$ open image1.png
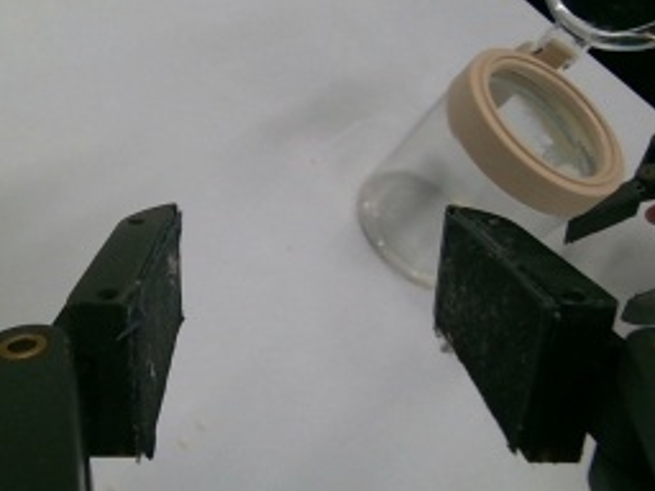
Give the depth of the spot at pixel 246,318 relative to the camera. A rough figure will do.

Roughly 24cm.

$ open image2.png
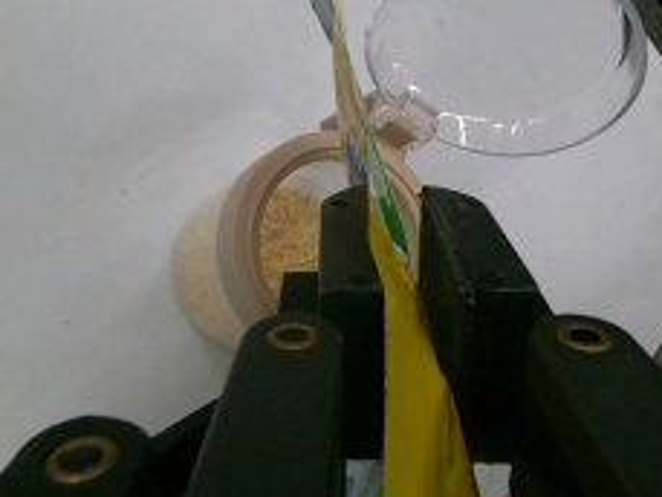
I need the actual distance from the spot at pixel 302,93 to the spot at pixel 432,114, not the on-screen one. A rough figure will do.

Roughly 12cm.

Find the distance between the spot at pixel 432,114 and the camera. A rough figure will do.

Roughly 21cm.

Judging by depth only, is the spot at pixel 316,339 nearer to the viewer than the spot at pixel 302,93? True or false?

True.

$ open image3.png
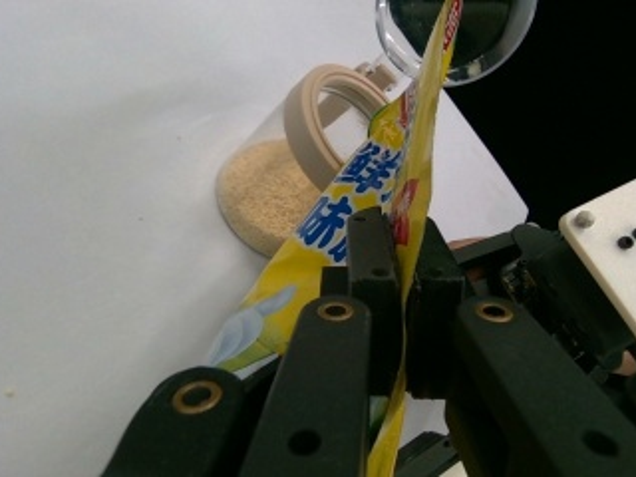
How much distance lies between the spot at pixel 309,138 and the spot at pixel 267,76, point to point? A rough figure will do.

Roughly 16cm.

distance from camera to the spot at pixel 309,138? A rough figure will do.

Roughly 20cm.

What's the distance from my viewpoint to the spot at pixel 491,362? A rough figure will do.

Roughly 6cm.

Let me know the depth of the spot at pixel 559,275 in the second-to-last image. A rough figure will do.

Roughly 37cm.

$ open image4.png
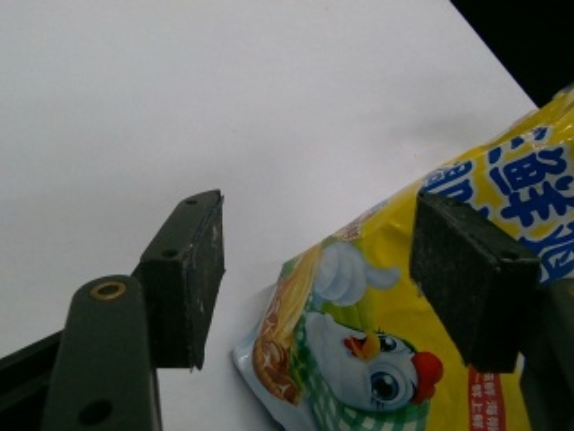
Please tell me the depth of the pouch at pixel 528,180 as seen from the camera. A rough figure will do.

Roughly 12cm.

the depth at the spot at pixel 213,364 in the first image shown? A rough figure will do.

Roughly 22cm.

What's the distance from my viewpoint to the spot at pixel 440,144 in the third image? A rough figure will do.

Roughly 45cm.

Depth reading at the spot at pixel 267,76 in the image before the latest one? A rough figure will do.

Roughly 33cm.

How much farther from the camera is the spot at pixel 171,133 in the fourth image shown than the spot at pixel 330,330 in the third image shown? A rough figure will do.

17cm.

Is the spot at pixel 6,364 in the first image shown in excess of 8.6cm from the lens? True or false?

False.

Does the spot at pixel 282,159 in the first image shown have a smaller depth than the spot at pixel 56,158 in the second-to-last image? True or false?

False.

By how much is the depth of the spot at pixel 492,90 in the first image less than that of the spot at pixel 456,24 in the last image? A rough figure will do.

32cm.

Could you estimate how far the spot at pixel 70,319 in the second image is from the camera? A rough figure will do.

Roughly 26cm.

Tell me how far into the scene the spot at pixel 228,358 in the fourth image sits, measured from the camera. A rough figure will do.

Roughly 19cm.

